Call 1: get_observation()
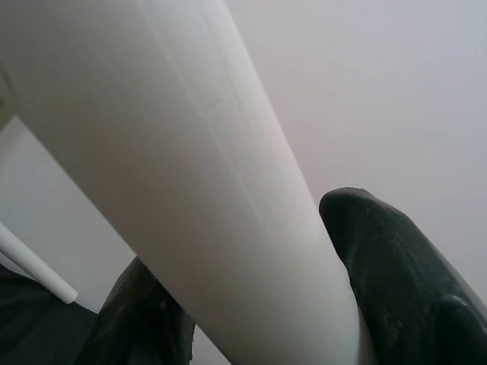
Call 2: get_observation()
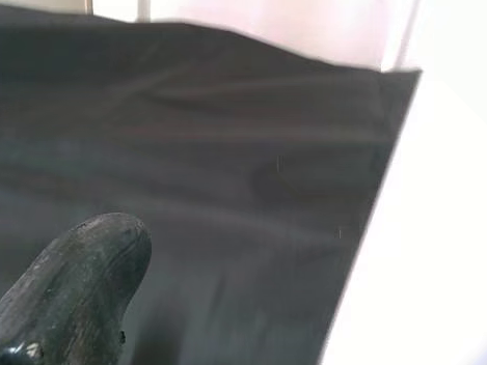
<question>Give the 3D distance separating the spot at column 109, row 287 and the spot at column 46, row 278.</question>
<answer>1.1cm</answer>
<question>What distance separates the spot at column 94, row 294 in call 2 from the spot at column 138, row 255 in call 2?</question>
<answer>1.8cm</answer>
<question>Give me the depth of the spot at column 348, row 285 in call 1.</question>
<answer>6.5cm</answer>
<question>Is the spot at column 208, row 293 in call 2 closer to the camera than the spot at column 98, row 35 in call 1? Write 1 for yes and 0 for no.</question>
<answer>0</answer>
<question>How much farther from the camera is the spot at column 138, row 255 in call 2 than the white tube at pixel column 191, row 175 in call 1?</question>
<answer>3.2cm</answer>
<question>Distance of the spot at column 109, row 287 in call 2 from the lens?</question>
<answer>7.4cm</answer>
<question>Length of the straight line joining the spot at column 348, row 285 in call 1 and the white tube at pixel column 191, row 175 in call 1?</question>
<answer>4.0cm</answer>
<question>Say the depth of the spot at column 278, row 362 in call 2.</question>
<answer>12.9cm</answer>
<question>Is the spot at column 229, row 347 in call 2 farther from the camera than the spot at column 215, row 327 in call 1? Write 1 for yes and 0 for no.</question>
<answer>1</answer>
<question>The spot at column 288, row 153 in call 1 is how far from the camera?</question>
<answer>6.2cm</answer>
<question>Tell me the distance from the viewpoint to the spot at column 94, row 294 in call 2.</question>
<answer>7.0cm</answer>
